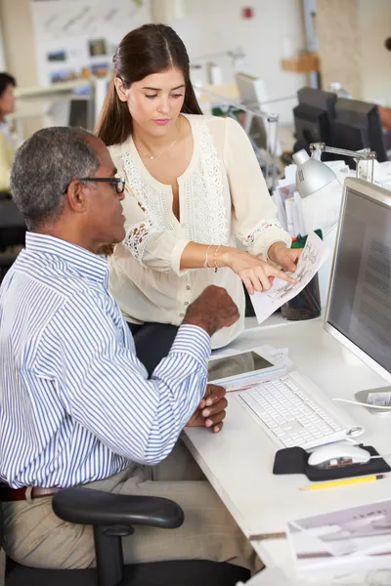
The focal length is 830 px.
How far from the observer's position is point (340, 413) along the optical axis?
1.66 m

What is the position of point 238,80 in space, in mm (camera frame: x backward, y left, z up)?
(-4559, -234, 1172)

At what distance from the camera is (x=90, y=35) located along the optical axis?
855 cm

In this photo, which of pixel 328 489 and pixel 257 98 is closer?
pixel 328 489

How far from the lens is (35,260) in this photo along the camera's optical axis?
154 centimetres

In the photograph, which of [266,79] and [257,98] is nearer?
[257,98]

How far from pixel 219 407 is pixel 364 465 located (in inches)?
15.0

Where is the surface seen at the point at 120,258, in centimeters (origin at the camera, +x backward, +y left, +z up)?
(-225, 20, 9)

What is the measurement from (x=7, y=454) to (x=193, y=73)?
4.44 meters

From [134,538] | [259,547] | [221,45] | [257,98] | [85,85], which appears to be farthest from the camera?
[221,45]

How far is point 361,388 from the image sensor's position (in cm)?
184

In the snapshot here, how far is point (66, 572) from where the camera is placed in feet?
5.16

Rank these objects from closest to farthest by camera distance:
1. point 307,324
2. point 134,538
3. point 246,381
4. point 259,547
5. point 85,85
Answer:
point 259,547 < point 134,538 < point 246,381 < point 307,324 < point 85,85

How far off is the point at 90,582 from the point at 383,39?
781cm

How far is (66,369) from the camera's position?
1.43 m

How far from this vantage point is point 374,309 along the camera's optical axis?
1.70 m

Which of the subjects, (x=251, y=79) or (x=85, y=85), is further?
(x=85, y=85)

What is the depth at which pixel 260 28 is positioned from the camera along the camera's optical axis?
9047mm

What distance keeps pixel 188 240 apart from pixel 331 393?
1.80 ft

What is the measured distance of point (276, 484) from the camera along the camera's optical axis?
1.46m

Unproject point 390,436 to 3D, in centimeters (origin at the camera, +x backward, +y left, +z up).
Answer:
(-160, -38, -28)

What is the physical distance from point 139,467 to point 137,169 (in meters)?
0.83

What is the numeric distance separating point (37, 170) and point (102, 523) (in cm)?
64
